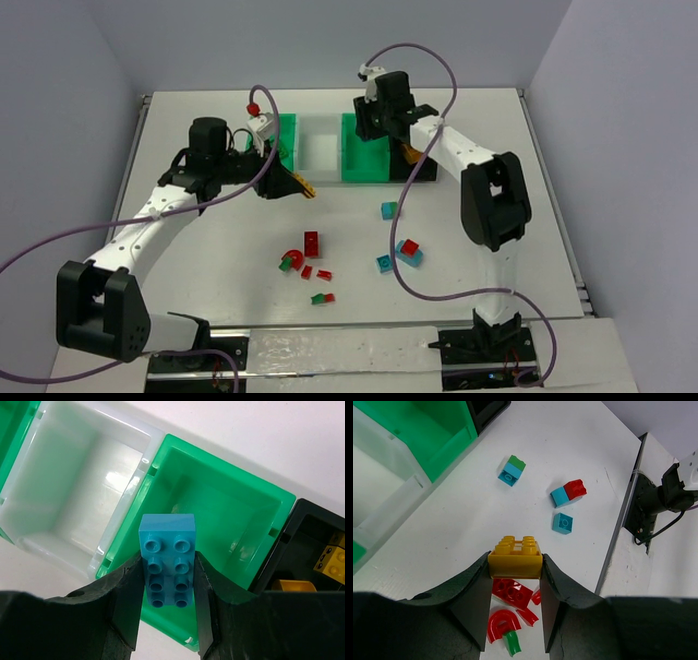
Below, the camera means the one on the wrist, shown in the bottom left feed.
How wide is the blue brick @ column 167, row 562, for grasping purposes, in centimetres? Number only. 3.0
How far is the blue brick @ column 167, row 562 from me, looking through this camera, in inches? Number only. 4.9
